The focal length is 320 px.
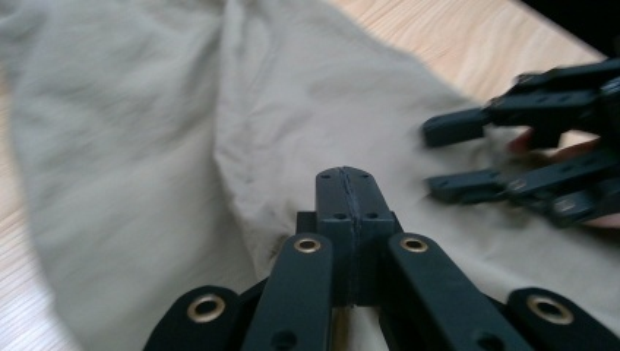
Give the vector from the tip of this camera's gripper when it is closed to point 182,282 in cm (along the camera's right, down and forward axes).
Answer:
(-6.9, 4.2, 3.3)

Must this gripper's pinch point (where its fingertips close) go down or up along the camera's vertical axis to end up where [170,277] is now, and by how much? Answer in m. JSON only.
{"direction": "down", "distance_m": 0.040}

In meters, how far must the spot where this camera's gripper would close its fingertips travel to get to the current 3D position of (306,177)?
0.076

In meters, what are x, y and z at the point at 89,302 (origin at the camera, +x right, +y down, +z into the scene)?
(-0.095, 0.054, 0.135)

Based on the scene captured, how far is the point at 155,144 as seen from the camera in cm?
17.8

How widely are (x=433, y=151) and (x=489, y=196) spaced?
54 mm

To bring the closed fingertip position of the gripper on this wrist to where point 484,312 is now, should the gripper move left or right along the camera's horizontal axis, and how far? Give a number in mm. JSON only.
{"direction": "right", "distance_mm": 20}

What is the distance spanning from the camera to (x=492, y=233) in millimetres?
199

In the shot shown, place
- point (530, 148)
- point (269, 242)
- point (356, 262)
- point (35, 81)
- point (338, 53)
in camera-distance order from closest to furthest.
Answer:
point (356, 262)
point (269, 242)
point (35, 81)
point (530, 148)
point (338, 53)

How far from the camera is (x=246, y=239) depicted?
0.161m

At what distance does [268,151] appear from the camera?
192mm

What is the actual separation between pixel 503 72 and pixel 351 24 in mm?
155

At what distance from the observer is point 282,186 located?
0.182 metres

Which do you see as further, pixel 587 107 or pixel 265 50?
pixel 265 50

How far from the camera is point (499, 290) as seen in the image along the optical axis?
0.180 meters

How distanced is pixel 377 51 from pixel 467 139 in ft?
0.347

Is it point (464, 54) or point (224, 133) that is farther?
point (464, 54)

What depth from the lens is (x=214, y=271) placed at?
0.151 meters

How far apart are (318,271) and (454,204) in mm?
165

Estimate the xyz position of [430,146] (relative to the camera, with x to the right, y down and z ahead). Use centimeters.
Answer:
(8.4, -2.0, 22.1)

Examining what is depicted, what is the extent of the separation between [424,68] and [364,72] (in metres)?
0.057

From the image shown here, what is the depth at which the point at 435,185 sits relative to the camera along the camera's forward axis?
187 millimetres

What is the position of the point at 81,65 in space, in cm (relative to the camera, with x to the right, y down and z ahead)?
(-14.1, -6.8, 19.4)

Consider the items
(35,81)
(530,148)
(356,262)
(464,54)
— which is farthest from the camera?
(464,54)

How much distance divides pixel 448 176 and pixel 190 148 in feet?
0.494

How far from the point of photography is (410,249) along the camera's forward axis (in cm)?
7.1
